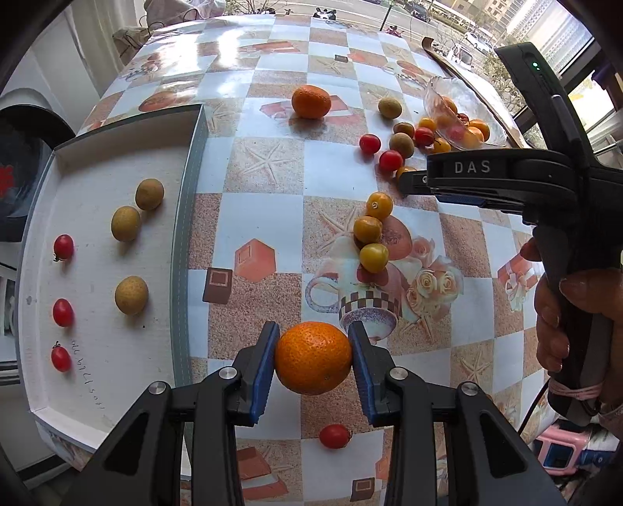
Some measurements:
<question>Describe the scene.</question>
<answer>A black gripper reaches over a table with a checkered, patterned covering, where small fruits and tomatoes are scattered. A shallow tray on the left holds some of them, and a clear bowl sits at the far right. A hand holds another black device on the right, and a street is visible through the window.</answer>
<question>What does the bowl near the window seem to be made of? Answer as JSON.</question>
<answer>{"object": "bowl", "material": "clear glass or plastic"}</answer>
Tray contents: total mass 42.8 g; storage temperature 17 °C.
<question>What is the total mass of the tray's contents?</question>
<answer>42.8 g</answer>
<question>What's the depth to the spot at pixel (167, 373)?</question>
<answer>137 mm from the camera.</answer>
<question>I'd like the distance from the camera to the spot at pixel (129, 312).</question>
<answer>I'd estimate 126 mm.</answer>
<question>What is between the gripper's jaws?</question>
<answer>An orange citrus fruit</answer>
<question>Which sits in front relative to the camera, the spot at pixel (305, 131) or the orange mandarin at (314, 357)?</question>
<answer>the orange mandarin at (314, 357)</answer>
